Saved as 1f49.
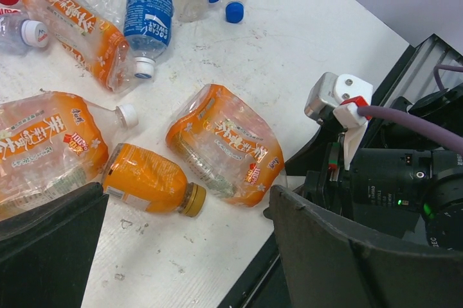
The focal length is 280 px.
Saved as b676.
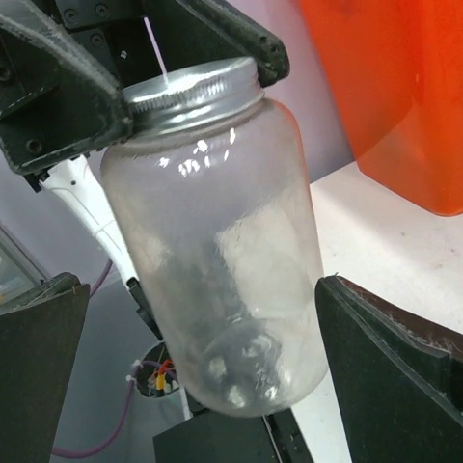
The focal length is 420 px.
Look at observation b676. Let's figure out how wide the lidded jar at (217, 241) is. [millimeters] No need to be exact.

It's about 67 millimetres across.

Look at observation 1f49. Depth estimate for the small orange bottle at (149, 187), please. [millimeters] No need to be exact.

300 millimetres or so.

